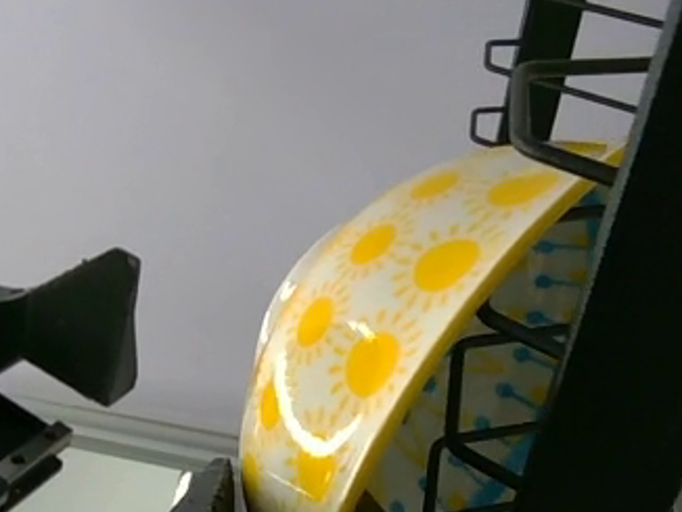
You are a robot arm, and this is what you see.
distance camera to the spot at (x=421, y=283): 10.8 cm.
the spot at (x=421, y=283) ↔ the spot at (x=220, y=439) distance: 71.8 cm.
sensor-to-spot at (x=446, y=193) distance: 12.2 cm.
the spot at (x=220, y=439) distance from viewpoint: 79.1 cm.
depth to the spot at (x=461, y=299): 10.1 cm.
